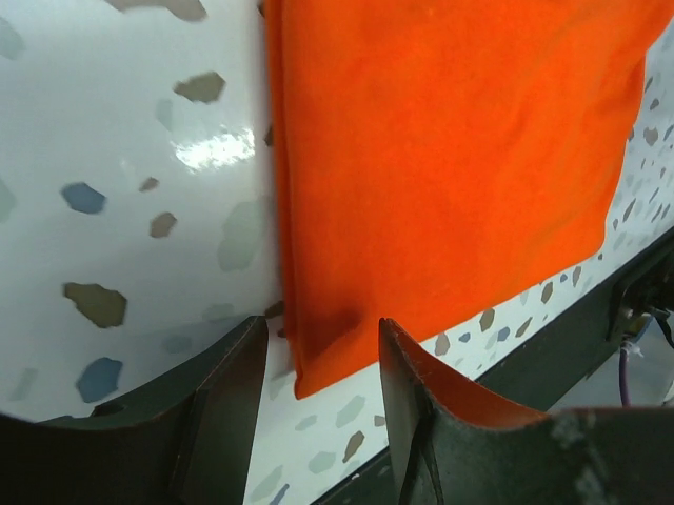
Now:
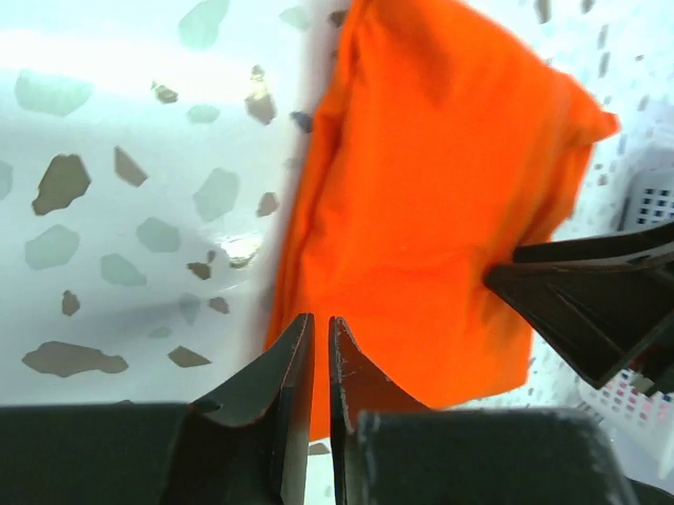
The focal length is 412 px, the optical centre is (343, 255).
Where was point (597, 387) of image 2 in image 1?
moved
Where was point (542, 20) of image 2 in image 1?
out of view
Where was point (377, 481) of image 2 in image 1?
on the gripper
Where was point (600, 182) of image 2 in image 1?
out of view
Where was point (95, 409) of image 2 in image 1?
on the gripper
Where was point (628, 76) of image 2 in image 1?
out of view
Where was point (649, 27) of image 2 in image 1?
out of view
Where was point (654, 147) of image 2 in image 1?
out of view
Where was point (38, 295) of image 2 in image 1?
out of view
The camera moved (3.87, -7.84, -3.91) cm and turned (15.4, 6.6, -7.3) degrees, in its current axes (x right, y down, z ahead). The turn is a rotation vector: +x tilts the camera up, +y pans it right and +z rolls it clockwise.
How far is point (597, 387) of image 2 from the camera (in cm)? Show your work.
Match in image 1: it moved, so can't triangulate
Estimated depth ~ 19.9 cm
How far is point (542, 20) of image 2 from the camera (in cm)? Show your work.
Match in image 1: out of view, so can't triangulate
Estimated depth ~ 26.1 cm
